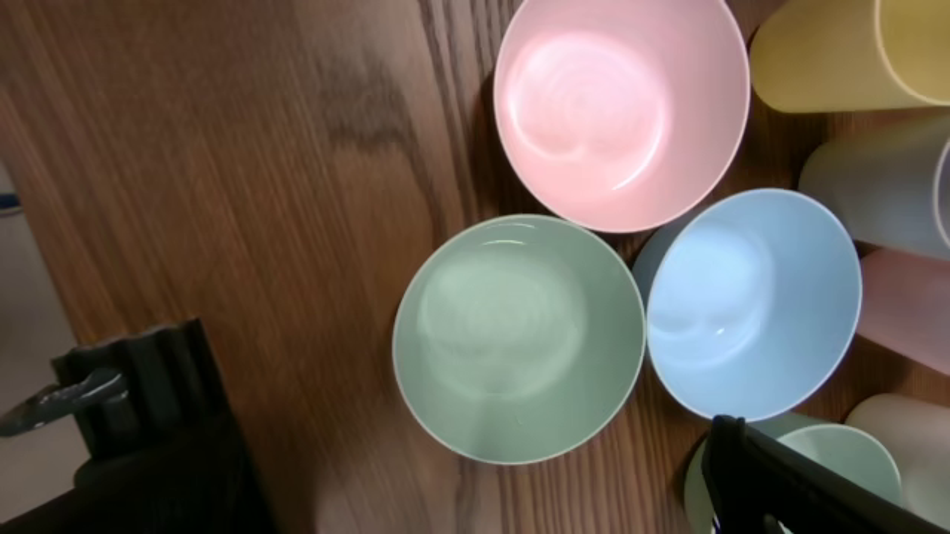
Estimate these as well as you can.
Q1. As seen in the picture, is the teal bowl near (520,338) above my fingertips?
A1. yes

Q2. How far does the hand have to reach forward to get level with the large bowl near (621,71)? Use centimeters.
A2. 21

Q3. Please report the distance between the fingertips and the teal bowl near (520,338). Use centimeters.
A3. 18

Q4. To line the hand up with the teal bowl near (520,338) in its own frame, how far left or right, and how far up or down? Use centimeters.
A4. 2 to the right; 8 down

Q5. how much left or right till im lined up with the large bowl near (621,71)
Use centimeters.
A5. 8 to the right

